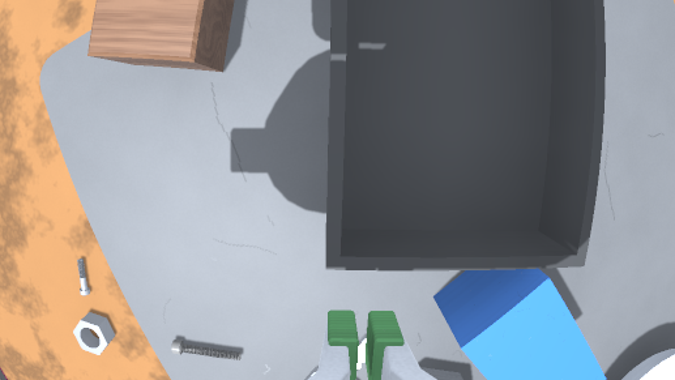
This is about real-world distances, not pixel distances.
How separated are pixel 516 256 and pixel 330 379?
0.264ft

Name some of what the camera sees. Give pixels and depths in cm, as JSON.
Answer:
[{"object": "bolt", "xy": [201, 350], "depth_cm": 15.7}, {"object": "tray", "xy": [464, 115], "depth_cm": 14.3}, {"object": "nut", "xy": [89, 338], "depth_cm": 15.7}, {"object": "cube", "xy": [165, 15], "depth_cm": 10.3}, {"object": "block", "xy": [521, 341], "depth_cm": 12.1}]

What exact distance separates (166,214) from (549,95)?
154 mm

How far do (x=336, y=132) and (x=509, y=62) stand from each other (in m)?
0.076

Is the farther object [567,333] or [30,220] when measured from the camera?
[30,220]

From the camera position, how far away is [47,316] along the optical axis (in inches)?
6.25

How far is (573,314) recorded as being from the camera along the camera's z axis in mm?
164

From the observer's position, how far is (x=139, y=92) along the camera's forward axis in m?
0.141

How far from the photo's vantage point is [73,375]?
16.5 cm

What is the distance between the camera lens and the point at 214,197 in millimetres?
150

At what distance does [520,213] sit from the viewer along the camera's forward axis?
151mm

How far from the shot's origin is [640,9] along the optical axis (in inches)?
5.45

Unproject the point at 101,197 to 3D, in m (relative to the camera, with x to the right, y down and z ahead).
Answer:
(-0.095, 0.003, 0.148)

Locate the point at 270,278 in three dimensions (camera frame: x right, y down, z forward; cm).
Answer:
(-2.6, 3.4, 15.6)

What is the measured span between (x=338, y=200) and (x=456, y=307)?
2.46 inches

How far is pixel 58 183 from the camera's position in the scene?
0.483 feet
